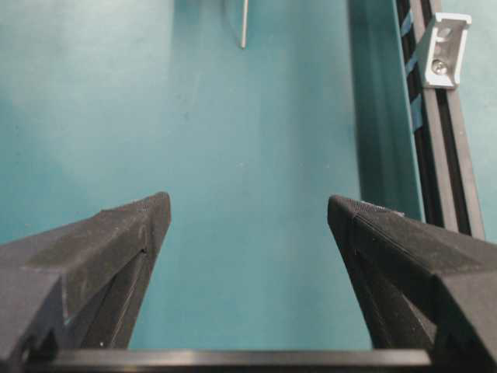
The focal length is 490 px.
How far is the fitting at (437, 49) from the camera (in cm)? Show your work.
Real span: about 2.5 cm
Opposite edges: (416, 45), (463, 54)
Apparent span = sqrt((463 - 416)^2 + (54 - 45)^2) = 48 px
Distance = focal length * real span / apparent span = 490 * 2.5 / 48 = 25.5 cm
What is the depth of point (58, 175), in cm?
26.7
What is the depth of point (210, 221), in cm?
26.2
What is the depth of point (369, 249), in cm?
12.6
